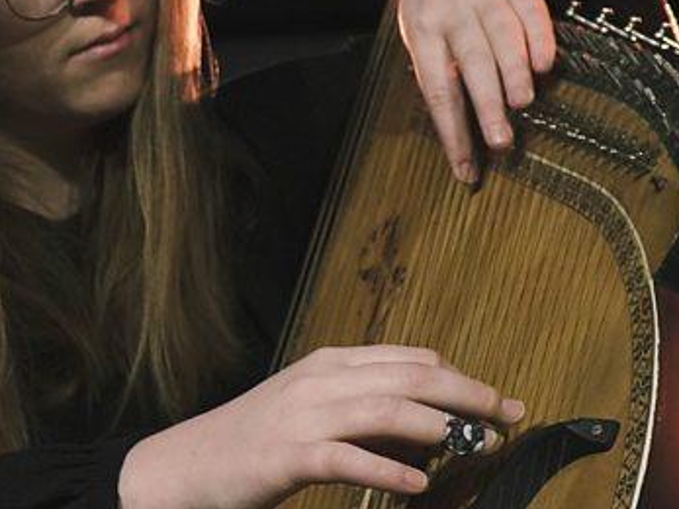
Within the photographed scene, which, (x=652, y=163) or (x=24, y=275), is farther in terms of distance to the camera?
(x=24, y=275)

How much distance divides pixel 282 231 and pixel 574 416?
2.15 ft

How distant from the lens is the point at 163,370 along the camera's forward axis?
1406 millimetres

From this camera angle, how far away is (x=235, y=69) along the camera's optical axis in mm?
3610

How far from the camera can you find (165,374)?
141 cm

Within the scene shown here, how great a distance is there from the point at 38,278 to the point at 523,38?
48 cm

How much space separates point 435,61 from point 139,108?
0.38 meters

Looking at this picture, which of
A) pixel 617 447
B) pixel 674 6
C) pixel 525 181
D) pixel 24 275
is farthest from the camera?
pixel 674 6

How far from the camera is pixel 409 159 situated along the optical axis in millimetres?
1322

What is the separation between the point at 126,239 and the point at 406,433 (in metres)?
0.58

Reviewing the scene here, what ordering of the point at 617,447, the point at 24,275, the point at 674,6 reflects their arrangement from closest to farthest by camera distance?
the point at 617,447 < the point at 24,275 < the point at 674,6

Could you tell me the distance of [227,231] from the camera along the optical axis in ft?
5.10

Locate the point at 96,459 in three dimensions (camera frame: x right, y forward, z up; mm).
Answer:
(-147, 1106, -124)

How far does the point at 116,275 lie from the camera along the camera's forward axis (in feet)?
4.81

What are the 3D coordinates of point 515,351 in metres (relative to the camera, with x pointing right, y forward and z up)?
(0.10, 1.09, -0.06)

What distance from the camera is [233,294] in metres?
1.52

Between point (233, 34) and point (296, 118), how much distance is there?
1.95 meters

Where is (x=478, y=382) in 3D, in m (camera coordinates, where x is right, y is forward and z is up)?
(0.07, 1.00, -0.07)

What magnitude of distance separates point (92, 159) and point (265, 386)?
58 cm

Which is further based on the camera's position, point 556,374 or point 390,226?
point 390,226

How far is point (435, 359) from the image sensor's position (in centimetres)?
99

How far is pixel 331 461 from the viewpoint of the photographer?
97cm
